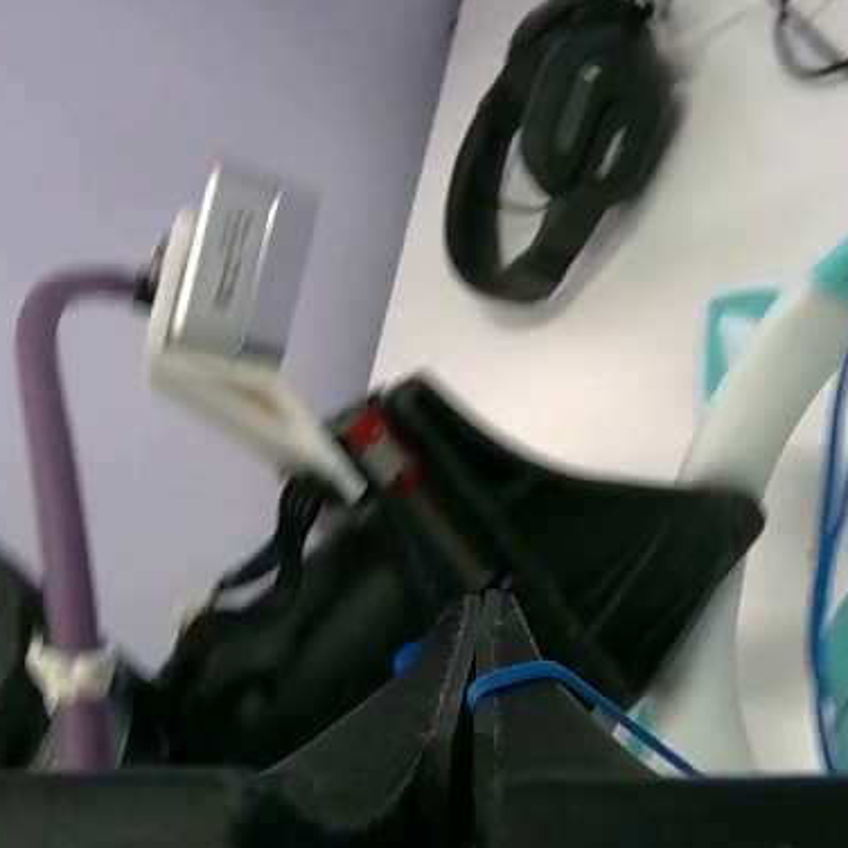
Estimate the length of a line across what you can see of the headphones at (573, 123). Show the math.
True size ≈ 16.7 cm
Endpoints: (488, 294), (635, 1)
Size in pixels = √((635 - 488)² + (294 - 1)²) = 328 px
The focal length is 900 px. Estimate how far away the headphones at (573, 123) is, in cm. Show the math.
Depth = focal length · true size / size in pixels = 900 · 16.7 / 328 = 45.8 cm
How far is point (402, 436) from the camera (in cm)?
19.9
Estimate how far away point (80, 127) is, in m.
0.635
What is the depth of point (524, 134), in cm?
45.6
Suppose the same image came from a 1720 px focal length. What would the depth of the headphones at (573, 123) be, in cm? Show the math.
Depth = focal length · true size / size in pixels = 1720 · 16.7 / 328 = 87.6 cm
